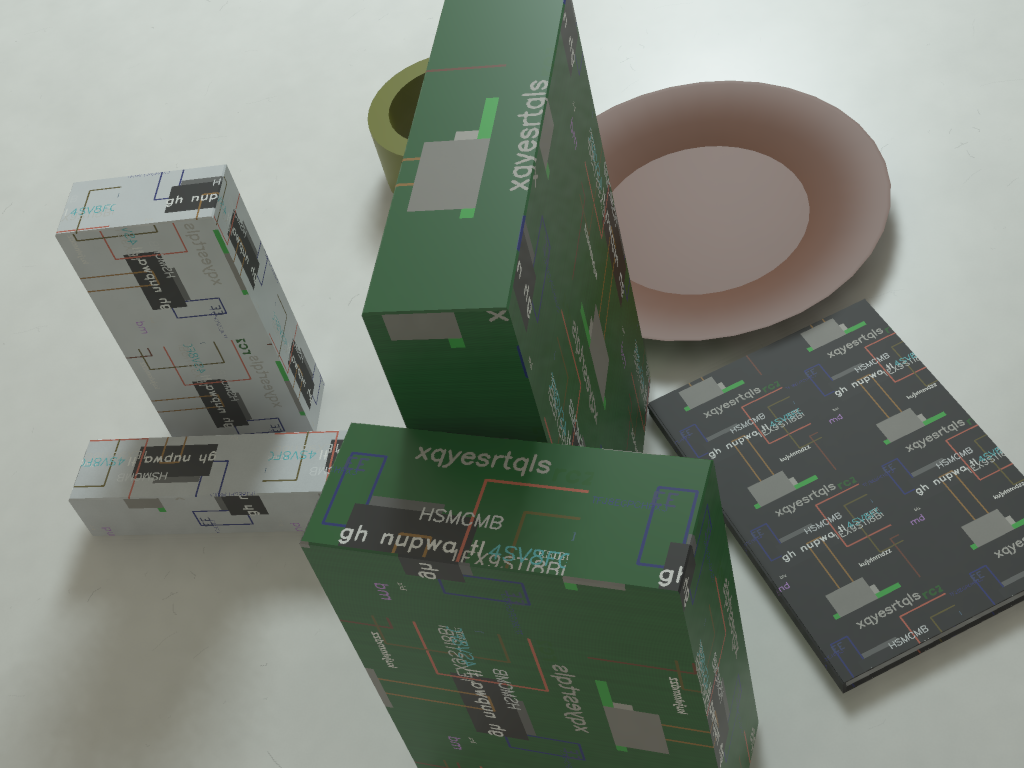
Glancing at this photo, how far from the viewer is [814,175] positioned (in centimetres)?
95.4

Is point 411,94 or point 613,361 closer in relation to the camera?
point 613,361

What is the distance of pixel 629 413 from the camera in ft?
2.666

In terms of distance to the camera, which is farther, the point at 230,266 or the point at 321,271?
the point at 321,271

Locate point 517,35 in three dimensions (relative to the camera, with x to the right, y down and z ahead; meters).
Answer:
(0.002, -0.147, 0.669)

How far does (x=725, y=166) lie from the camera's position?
0.979 m

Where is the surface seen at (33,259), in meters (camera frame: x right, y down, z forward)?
(-0.321, -0.084, 1.061)

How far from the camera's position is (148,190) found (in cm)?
80.1

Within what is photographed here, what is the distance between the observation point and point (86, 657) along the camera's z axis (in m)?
0.839

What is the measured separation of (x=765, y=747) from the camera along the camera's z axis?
72.8 centimetres

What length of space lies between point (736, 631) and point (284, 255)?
1.525 feet

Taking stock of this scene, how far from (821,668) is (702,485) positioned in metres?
0.210

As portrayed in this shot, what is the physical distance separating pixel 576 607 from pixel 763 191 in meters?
0.447

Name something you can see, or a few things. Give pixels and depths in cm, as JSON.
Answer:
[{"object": "box", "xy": [537, 600], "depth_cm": 58.3}]

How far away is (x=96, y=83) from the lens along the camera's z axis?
1.180 m

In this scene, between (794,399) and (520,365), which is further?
(794,399)

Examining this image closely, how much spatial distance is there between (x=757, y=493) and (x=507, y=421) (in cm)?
23.4

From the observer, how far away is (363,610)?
628 millimetres
